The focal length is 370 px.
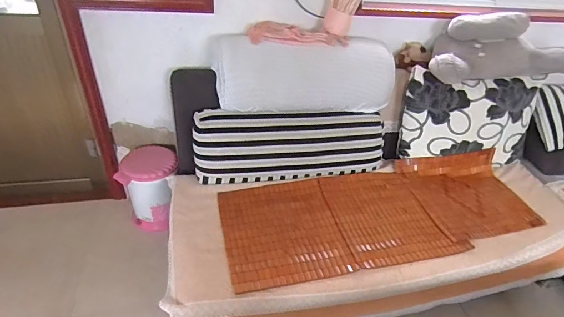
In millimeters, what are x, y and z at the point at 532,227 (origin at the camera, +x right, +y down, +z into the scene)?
(1023, 283, 1455)

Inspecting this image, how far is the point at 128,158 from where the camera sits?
166.7 centimetres

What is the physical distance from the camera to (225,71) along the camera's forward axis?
1396mm

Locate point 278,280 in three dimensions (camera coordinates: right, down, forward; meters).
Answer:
(-0.009, 0.388, 1.156)

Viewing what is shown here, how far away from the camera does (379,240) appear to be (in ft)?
4.393

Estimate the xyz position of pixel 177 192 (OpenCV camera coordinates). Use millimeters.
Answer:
(-400, 134, 1436)

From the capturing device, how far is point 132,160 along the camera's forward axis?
1.661 metres

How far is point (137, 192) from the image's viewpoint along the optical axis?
5.415 ft

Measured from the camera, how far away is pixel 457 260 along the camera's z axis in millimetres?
1284

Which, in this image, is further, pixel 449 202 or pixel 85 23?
pixel 449 202

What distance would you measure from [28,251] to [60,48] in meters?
0.903

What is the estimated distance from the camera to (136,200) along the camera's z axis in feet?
5.473

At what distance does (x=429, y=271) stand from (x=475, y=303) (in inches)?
16.45

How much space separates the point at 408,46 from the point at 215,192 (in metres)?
1.104

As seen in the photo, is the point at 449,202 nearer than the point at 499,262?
No

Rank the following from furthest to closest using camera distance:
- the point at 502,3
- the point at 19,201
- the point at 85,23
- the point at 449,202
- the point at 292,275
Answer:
1. the point at 19,201
2. the point at 502,3
3. the point at 449,202
4. the point at 85,23
5. the point at 292,275

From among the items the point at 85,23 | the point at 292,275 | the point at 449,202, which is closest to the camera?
the point at 292,275

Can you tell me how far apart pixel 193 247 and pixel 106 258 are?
1.905 ft

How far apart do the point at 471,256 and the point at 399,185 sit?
0.417 metres

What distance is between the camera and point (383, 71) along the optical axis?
1560mm

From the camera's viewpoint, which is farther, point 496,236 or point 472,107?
point 472,107

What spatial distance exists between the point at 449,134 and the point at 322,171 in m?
0.591

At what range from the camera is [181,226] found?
1.317 metres
